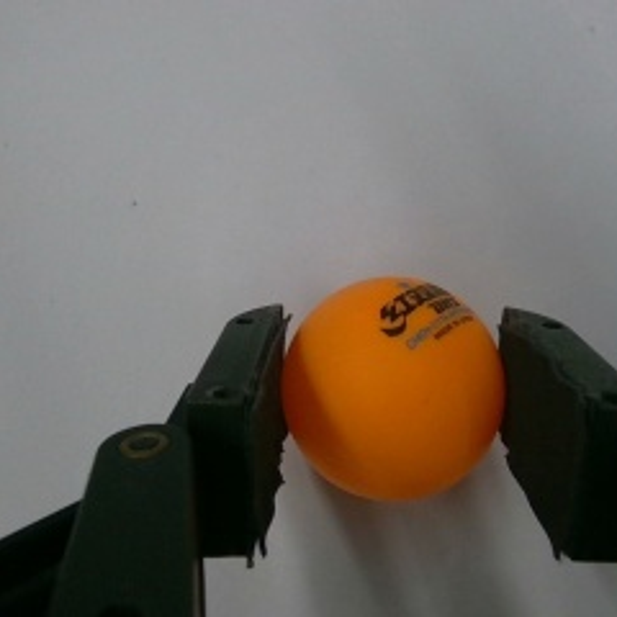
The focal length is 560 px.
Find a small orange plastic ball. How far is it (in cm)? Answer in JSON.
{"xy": [392, 386], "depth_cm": 7.2}
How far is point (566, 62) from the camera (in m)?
0.145
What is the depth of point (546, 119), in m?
0.141
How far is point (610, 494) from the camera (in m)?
0.067
